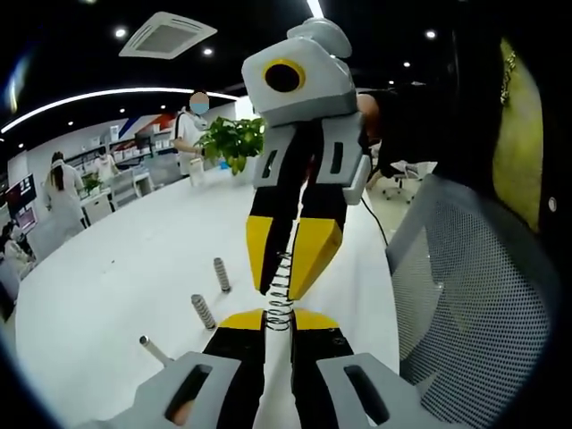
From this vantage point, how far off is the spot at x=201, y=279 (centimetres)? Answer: From the lens, the spot at x=201, y=279 is about 29.0 centimetres away.
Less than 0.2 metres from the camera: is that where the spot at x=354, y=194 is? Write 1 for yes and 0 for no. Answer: 1
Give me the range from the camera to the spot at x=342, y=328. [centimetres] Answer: The depth of the spot at x=342, y=328 is 19.2 centimetres.
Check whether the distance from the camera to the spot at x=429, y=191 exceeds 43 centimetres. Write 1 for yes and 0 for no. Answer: 0
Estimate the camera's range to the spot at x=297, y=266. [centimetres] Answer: From where the picture was taken, the spot at x=297, y=266 is about 10.0 centimetres away.
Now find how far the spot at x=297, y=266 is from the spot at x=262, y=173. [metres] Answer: Between the spot at x=262, y=173 and the spot at x=297, y=266, the distance is 0.073 metres.
